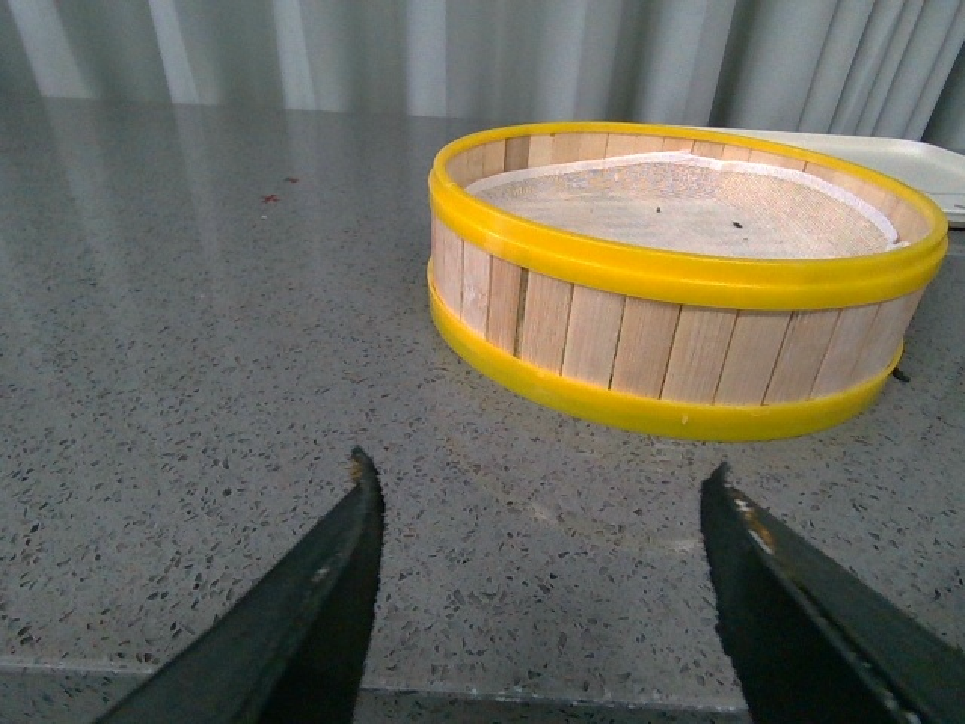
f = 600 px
Tell me how far the end effector's fingertips are from the yellow-rimmed steamer basket at x=679, y=347.
A: 18.5 cm B: 47.0 cm C: 29.5 cm D: 11.6 cm
D
